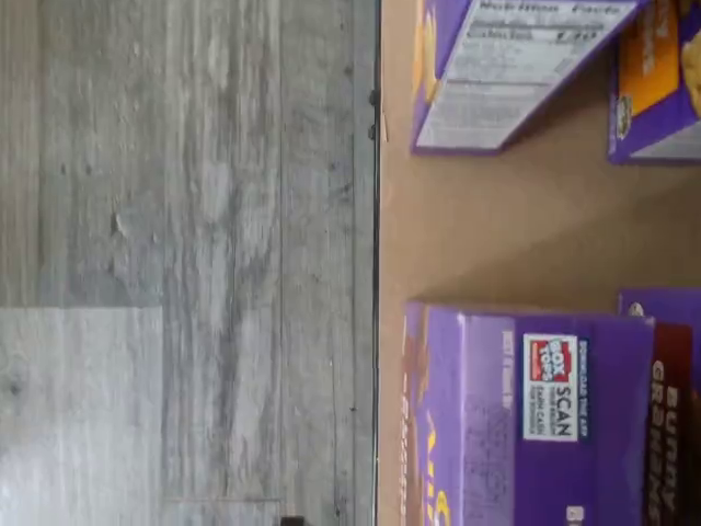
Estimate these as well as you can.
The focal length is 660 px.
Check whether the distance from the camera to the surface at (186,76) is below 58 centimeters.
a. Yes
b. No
a
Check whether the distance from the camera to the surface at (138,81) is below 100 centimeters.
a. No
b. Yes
b
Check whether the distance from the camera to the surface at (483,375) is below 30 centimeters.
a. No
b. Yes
b
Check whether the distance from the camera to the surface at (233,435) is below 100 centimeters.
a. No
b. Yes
b
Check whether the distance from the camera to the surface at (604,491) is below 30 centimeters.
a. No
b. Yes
b
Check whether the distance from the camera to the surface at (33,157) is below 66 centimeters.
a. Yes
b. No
a
